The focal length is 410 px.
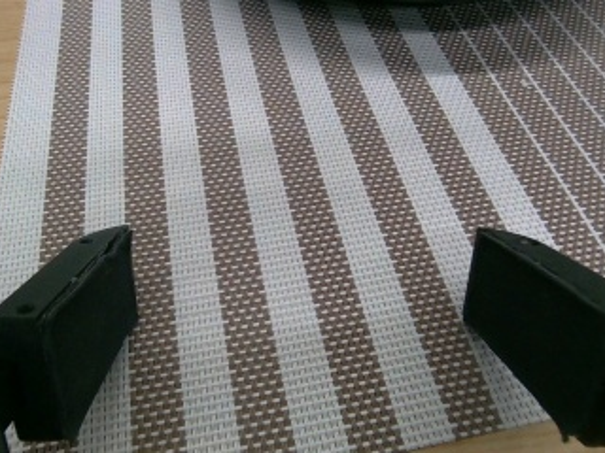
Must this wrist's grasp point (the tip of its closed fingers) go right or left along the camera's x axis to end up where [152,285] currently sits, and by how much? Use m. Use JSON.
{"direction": "left", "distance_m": 0.037}

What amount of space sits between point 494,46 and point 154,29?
12.6 cm

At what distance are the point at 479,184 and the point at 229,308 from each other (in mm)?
81

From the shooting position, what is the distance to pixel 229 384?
0.092m

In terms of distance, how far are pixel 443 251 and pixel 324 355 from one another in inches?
1.70

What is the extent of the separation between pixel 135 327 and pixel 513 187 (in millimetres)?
112

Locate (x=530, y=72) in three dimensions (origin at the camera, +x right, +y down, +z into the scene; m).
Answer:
(0.079, -0.054, 0.150)

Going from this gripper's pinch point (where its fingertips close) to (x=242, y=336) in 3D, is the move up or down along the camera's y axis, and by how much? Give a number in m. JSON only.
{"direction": "down", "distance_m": 0.019}

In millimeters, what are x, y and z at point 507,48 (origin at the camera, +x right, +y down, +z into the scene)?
(74, -65, 156)

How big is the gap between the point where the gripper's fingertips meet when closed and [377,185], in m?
0.031

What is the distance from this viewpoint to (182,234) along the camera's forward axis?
0.109 meters

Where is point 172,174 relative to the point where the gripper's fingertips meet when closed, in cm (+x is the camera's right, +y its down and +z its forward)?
(-3.7, -2.3, 0.5)

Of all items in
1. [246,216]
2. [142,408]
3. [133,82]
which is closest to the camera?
[142,408]

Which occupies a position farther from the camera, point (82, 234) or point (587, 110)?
point (587, 110)

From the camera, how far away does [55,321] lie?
0.058 metres

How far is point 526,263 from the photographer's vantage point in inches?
2.98

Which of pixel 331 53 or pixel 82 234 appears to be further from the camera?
pixel 331 53

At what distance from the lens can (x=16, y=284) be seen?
3.89 inches

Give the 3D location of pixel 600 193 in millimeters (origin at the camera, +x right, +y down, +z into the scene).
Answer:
(86, -10, 127)

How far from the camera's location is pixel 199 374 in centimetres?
9.2

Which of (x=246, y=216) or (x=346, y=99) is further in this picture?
(x=346, y=99)

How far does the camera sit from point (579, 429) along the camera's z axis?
0.067m

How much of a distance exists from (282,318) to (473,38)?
0.420 feet

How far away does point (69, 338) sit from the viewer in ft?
0.203

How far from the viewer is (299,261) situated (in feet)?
0.356

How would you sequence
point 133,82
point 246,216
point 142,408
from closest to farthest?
1. point 142,408
2. point 246,216
3. point 133,82
